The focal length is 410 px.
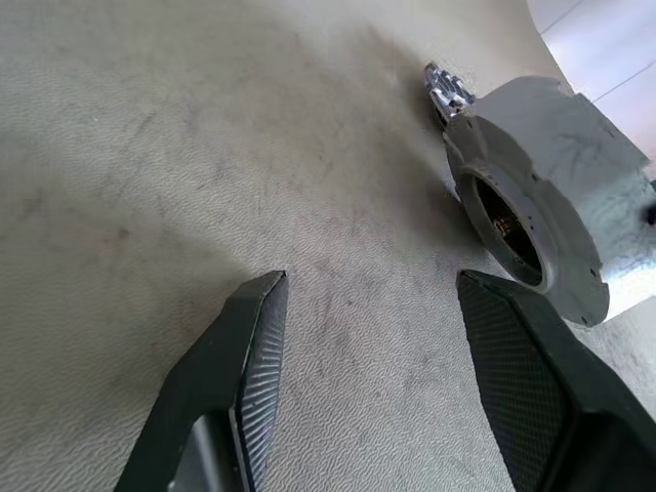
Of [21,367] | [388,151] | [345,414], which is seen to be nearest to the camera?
[21,367]

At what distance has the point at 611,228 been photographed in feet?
0.279

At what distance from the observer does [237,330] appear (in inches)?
3.00

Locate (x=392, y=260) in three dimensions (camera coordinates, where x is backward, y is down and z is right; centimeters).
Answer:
(-11.7, 0.4, 1.9)

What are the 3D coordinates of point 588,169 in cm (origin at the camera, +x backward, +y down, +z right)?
(-9.0, -1.8, 6.0)

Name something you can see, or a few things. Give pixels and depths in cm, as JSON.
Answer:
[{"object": "lid", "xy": [447, 88], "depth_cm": 17.2}]

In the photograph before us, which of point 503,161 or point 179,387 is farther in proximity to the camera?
point 503,161

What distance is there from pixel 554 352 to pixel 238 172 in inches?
3.03

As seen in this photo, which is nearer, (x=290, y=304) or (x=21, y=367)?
(x=21, y=367)

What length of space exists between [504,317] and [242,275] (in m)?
0.051

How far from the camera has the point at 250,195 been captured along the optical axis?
0.325 ft

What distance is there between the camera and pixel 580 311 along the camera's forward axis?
101mm

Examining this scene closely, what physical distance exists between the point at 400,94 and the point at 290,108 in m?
0.066

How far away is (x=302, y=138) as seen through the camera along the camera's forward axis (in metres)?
0.122

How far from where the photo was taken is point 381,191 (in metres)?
0.131

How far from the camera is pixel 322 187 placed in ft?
0.385

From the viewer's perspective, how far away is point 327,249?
4.19 inches

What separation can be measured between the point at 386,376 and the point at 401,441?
1.4 cm
